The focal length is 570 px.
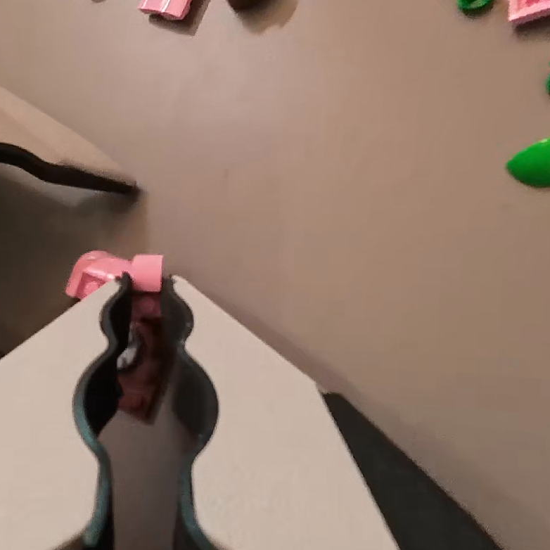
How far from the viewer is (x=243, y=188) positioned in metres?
0.16

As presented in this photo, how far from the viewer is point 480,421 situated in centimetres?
13.4

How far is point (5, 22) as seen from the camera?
0.20 meters

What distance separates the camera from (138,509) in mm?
151

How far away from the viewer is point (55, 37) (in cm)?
19.0

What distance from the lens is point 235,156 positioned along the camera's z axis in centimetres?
16.2

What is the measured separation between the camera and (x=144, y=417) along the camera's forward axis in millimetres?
153

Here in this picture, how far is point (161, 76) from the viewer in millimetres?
174
